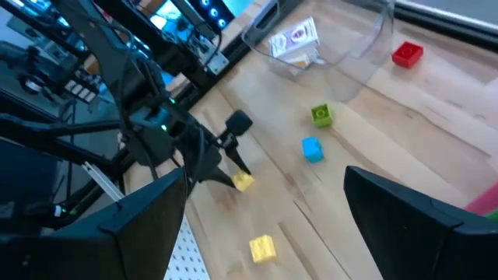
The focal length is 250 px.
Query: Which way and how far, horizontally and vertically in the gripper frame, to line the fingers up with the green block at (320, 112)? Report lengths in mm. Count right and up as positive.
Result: (117, -56)
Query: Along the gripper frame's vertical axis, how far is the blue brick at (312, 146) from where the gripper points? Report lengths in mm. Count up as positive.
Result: -99
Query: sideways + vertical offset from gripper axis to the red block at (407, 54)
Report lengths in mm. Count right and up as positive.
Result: (244, 41)
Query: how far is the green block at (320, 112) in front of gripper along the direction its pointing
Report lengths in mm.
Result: 334
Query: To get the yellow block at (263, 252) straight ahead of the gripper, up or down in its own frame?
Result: down
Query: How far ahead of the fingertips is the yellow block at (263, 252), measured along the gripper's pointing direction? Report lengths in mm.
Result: 202
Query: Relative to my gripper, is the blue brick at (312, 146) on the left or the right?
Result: right
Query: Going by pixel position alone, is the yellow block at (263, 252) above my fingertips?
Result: no
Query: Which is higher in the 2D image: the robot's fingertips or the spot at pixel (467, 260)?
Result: the robot's fingertips
